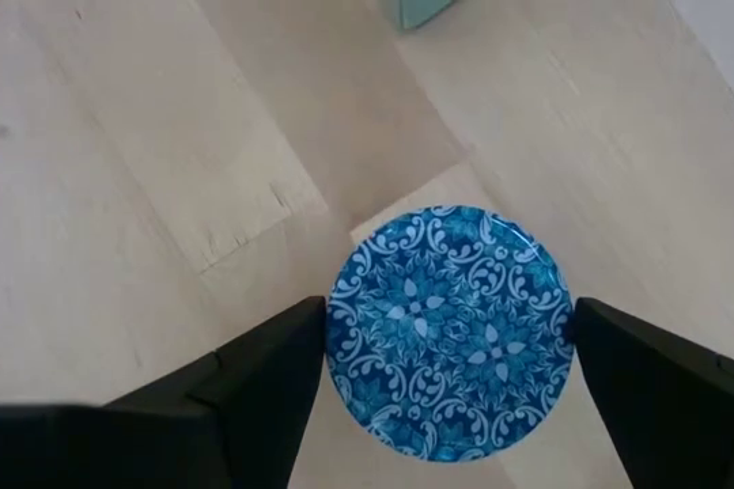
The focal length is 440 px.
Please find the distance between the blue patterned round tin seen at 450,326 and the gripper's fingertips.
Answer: approx 7 millimetres
